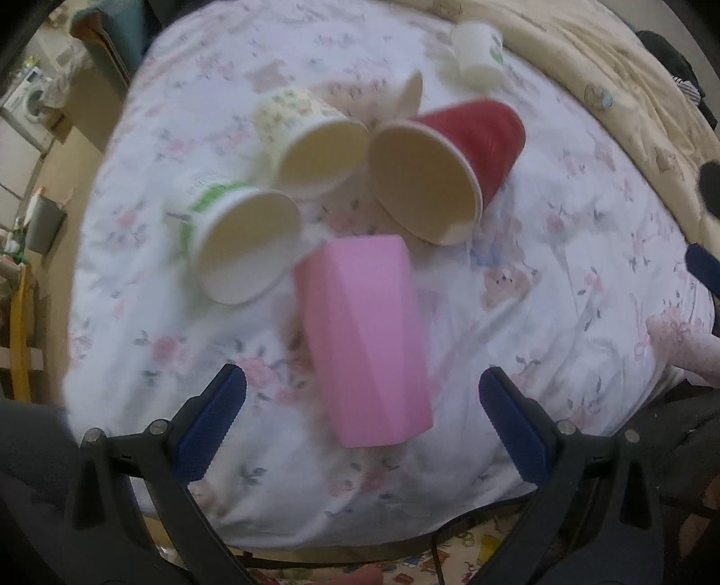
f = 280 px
dist the pink cup @ [364, 338] to the spot at [466, 428] (inches)? No need to be exact.
4
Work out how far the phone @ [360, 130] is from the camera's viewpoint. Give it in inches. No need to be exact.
Not in this picture.
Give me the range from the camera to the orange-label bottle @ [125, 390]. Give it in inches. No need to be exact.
No orange-label bottle in this image.
What's the camera's distance to the spot at [175, 201] (inches)? No need to be exact.
5
